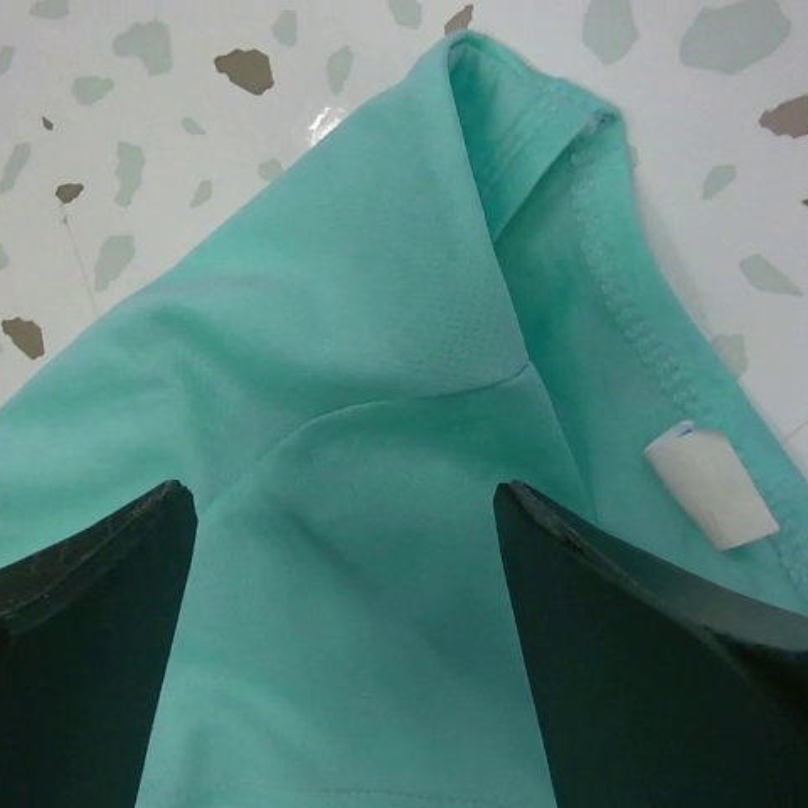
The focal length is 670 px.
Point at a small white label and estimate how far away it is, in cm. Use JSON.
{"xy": [696, 462], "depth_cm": 14.9}
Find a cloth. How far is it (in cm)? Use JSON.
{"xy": [438, 318], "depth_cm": 15.0}
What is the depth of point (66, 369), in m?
0.19
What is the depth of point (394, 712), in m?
0.17
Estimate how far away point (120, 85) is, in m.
0.20
